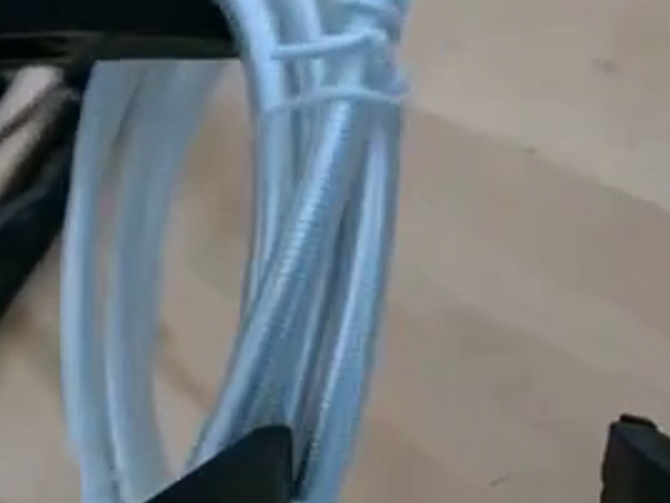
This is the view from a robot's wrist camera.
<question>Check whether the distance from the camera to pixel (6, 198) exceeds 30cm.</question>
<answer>Yep</answer>
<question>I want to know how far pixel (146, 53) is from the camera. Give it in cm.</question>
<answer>15.2cm</answer>
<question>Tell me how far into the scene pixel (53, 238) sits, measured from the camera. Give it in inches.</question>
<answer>23.0in</answer>
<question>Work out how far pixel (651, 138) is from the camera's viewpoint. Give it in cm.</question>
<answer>34.7cm</answer>
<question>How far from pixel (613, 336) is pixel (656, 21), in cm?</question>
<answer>15.2cm</answer>
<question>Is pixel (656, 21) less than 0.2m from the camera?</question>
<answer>Nope</answer>
